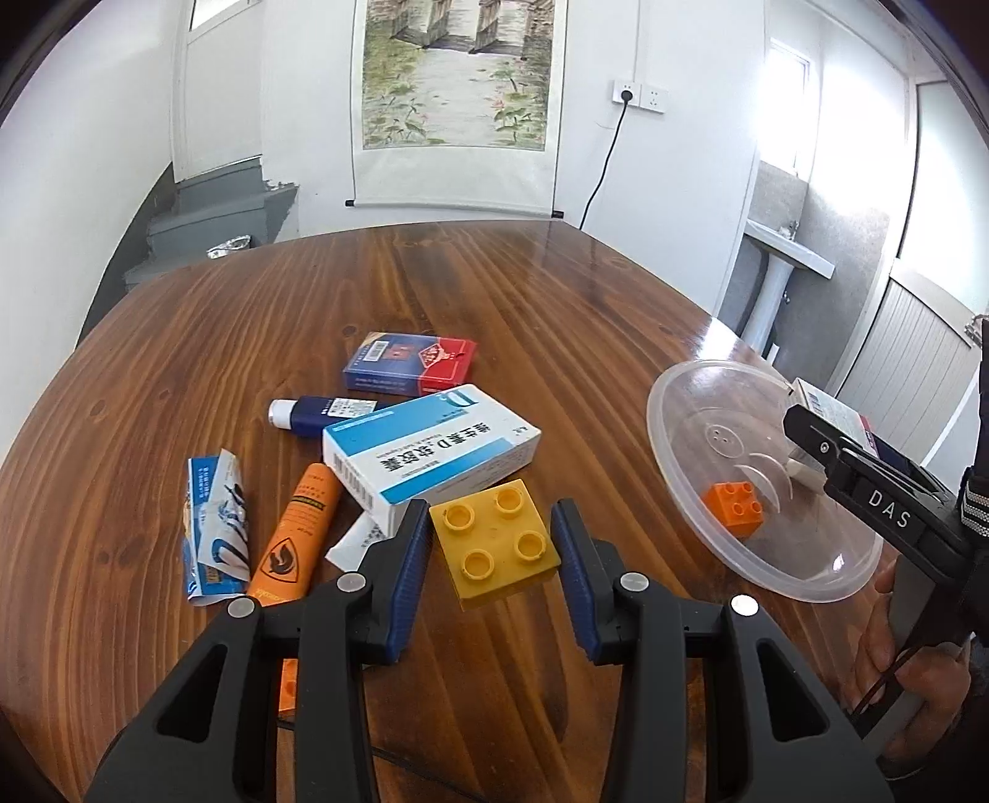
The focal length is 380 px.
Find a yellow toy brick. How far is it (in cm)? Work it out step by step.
Location: (492, 536)
Edge pixels: (445, 559), (544, 525)
Span in the image = sqrt((544 - 445)**2 + (559 - 525)**2) = 105 px
Actual span ~ 3.0 cm
Distance = focal length * actual span / span in the image = 380 * 3.0 / 105 = 10.9 cm
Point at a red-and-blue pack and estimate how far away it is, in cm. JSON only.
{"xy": [389, 364], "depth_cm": 27.5}
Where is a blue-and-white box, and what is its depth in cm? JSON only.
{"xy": [441, 447], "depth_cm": 19.3}
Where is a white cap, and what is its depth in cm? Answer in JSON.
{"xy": [279, 411], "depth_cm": 23.0}
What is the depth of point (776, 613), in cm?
15.2
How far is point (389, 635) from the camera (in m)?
0.063
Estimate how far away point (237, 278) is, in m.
0.469
